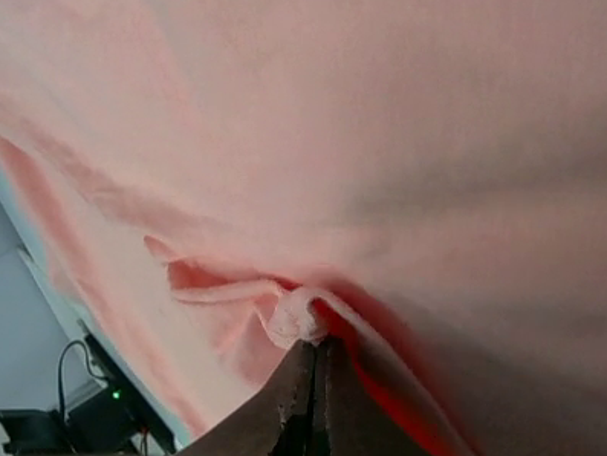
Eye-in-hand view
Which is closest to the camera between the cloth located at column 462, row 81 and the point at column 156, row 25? The cloth located at column 462, row 81.
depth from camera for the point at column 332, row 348 ~12.9 centimeters.
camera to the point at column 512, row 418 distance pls ~10.7 centimeters.
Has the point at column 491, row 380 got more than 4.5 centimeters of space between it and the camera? Yes.
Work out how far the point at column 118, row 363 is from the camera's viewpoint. ~67.3 centimeters.
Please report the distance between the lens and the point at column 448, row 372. ~11.6 centimeters.
